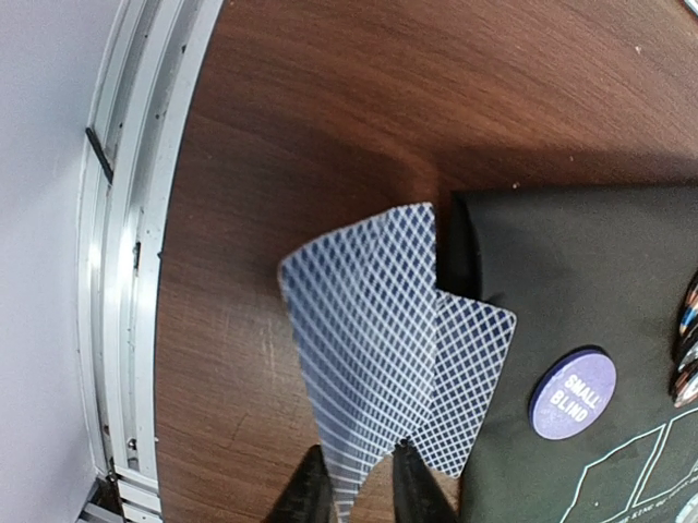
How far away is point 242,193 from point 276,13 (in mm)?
61

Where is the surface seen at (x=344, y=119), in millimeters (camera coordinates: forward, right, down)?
(107, -5, -48)

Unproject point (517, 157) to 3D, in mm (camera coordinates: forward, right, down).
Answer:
(113, 54, -39)

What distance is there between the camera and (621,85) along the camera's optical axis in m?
0.105

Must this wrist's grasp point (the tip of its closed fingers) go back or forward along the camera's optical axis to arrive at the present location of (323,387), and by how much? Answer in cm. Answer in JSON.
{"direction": "back", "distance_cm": 1.7}

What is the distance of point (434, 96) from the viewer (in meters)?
0.106

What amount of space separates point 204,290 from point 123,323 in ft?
0.166

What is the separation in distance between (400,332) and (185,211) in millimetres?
81

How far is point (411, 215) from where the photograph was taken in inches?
3.64

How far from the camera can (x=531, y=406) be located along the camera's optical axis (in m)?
0.137

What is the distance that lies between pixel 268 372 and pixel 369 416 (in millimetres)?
60

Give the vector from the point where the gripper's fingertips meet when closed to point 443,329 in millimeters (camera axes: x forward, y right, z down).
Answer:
(10, 23, -36)

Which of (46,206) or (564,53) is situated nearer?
(564,53)

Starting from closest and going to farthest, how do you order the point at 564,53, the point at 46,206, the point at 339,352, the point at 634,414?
the point at 339,352, the point at 564,53, the point at 46,206, the point at 634,414

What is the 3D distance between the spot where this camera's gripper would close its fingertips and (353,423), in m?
0.019

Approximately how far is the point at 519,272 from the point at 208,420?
0.137 metres

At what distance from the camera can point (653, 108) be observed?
0.108 m

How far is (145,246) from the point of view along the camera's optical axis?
0.128m

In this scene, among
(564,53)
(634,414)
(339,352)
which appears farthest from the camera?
(634,414)

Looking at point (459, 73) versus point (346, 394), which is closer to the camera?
point (346, 394)

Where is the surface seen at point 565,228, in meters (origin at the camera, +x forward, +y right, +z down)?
(0.108, 0.068, -0.015)

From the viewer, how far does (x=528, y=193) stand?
102mm

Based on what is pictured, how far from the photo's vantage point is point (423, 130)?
110mm

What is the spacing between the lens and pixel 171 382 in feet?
0.442

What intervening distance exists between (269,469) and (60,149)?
179mm

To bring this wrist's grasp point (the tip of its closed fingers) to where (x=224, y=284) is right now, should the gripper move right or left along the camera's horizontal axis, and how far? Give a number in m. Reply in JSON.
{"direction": "left", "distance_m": 0.048}
